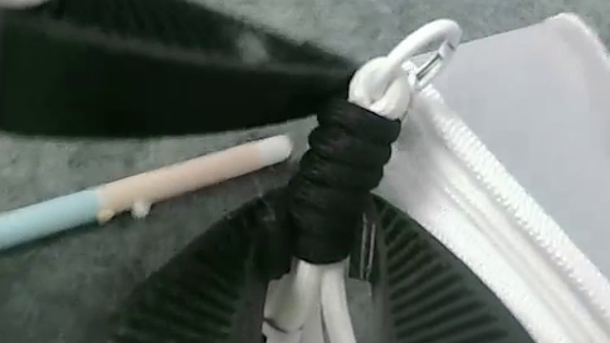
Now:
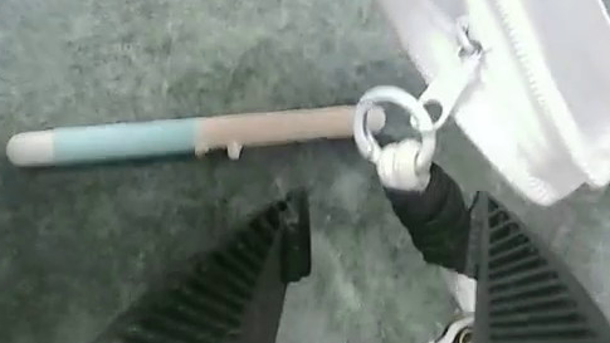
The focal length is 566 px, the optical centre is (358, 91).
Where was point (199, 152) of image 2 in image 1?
[103, 219]
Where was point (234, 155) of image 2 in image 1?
[140, 213]
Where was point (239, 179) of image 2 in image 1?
[151, 236]
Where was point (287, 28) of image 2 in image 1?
hidden
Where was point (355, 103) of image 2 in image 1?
[259, 137]
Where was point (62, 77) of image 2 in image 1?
out of view
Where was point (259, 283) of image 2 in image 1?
on the gripper
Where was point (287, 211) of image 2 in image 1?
on the gripper
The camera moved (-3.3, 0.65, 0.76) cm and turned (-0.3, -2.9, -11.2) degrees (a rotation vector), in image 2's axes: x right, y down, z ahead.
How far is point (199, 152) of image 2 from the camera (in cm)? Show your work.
Same point in image 1: (103, 219)
Lens distortion: small
Corrected for the turn = (103, 219) rotated by (0.3, 2.9, 11.2) degrees = (118, 165)
Disparity in x = 118 − 199 = -81 px
Pixels from centre = 118 − 358 = -240 px
Depth = (focal length × move right − pixels from centre × move ahead) ÷ disparity = (566 × (-3.3) − (-240) × 0.76) ÷ (-81) = (-1867.8 − (-182.4)) ÷ (-81) = -1685.4 ÷ (-81) = 20.8 cm
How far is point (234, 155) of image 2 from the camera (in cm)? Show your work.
Same point in image 1: (140, 213)
Lens distortion: small
Corrected for the turn = (140, 213) rotated by (0.3, 2.9, 11.2) degrees = (154, 167)
Disparity in x = 154 − 234 = -80 px
Pixels from centre = 154 − 358 = -204 px
Depth = (focal length × move right − pixels from centre × move ahead) ÷ disparity = (566 × (-3.3) − (-204) × 0.76) ÷ (-80) = (-1867.8 − (-155.04)) ÷ (-80) = -1712.76 ÷ (-80) = 21.4 cm
